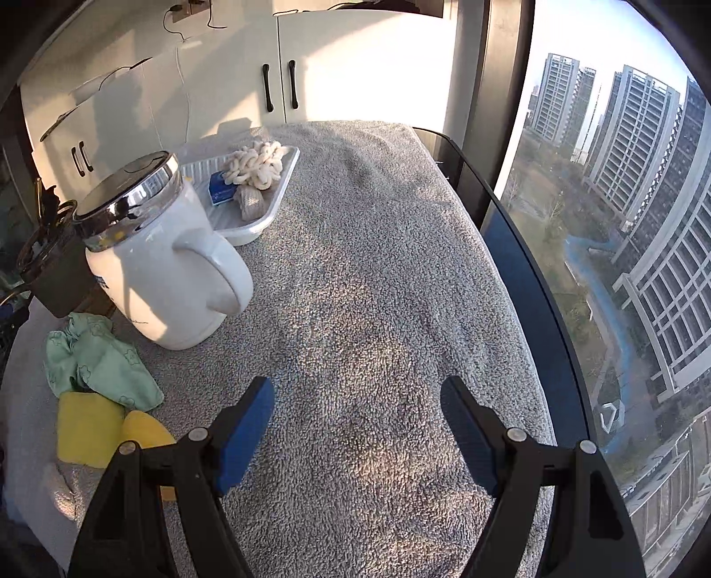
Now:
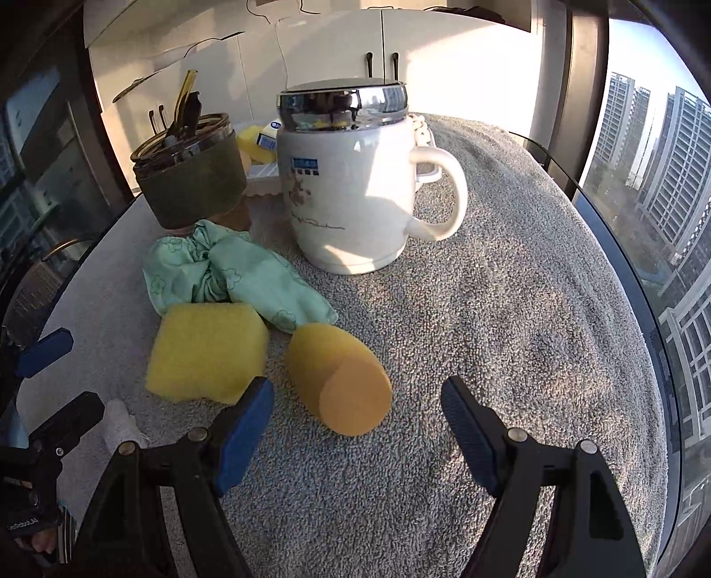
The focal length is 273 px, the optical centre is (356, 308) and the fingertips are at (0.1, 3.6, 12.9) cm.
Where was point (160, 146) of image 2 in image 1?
[30, 257]
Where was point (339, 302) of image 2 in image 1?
[167, 381]
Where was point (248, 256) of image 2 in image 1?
[97, 350]
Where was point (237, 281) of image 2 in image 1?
[89, 377]
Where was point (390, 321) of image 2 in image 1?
[202, 399]
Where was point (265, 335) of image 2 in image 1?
[117, 415]
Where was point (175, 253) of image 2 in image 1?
[58, 346]
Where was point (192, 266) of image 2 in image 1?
[67, 361]
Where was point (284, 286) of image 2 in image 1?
[122, 374]
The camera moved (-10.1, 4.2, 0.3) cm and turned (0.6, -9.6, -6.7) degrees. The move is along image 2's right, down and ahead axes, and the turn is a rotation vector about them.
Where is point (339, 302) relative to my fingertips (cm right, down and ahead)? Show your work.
Match in image 1: (167, 381)
Lens distortion: too large to triangulate
Depth by eye ≈ 17.2 cm
Right of the camera = (x - centre x) * depth / focal length = (339 - 356) * 17.2 / 273 = -1.1 cm
Down from the camera = (y - centre y) * depth / focal length = (302 - 308) * 17.2 / 273 = -0.4 cm
From the fingertips = (right, down, depth) - fingertips = (-1.1, -0.4, 17.2) - (0.1, 3.6, 12.9) = (-1.2, -4.0, 4.3) cm
Would closing now pinch that exact spot? no
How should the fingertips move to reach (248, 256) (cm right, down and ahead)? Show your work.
Match in image 1: (97, 350)
Lens distortion: too large to triangulate
Depth by eye ≈ 15.1 cm
Right of the camera ≈ -6.4 cm
Down from the camera ≈ -3.1 cm
From the fingertips = (right, down, depth) - fingertips = (-6.4, -3.1, 15.1) - (0.1, 3.6, 12.9) = (-6.5, -6.7, 2.2) cm
Would closing now pinch that exact spot? no
